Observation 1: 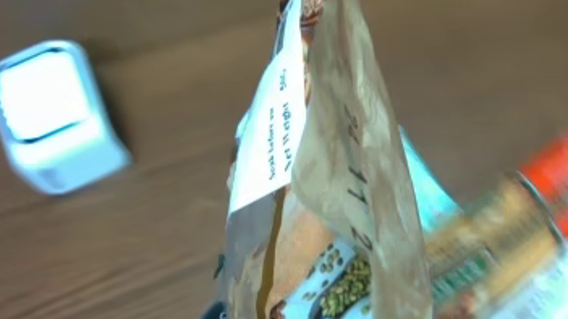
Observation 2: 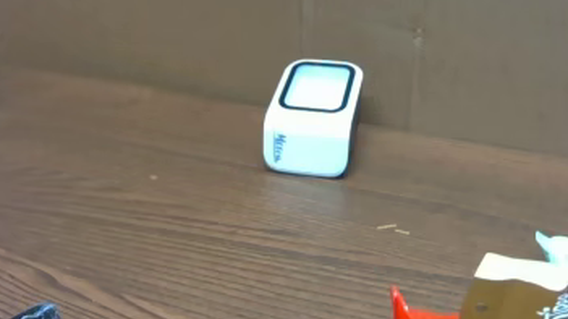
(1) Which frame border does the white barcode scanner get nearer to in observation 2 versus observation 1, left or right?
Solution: Right
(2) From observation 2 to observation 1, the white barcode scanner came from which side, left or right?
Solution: Right
